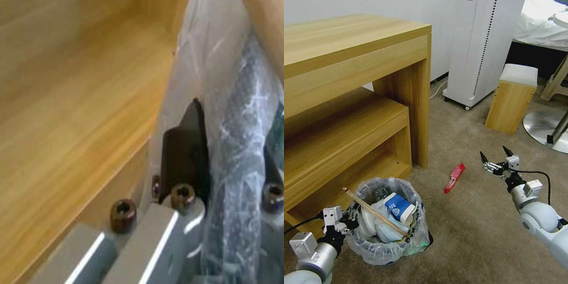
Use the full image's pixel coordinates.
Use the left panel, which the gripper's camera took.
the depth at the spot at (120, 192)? Approx. 436 mm
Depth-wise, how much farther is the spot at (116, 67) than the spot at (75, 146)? Approx. 102 mm
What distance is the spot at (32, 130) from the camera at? Approx. 433 mm
